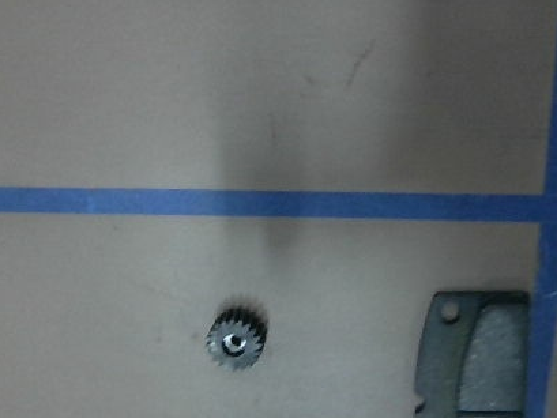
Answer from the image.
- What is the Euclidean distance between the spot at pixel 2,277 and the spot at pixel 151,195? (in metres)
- roughly 0.075 metres
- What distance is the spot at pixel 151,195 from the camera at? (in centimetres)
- It's 25.3 centimetres away.
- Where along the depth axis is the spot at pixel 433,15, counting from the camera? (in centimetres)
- Roughly 22.4 centimetres.
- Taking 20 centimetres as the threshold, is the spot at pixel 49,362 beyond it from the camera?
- yes
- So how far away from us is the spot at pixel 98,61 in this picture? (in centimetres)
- The camera is 24.4 centimetres from the spot at pixel 98,61.
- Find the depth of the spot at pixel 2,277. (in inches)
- 10.5 inches or so.
